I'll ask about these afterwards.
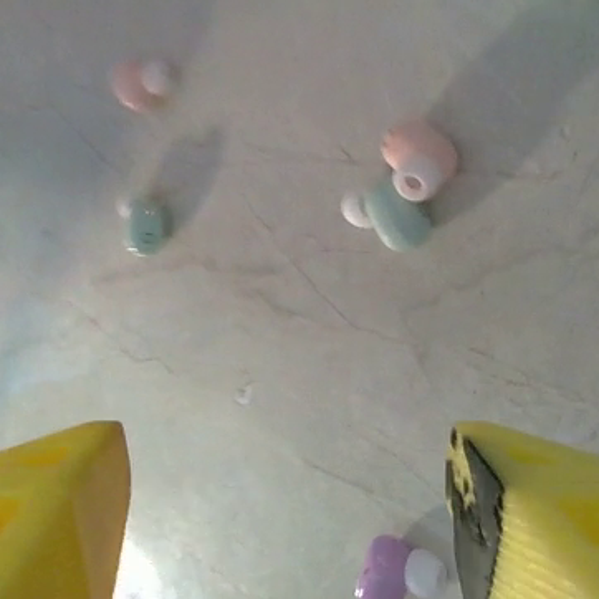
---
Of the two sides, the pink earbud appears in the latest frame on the right.
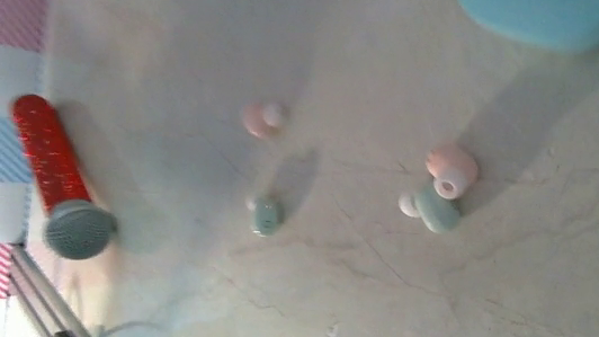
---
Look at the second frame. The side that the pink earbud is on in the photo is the right.
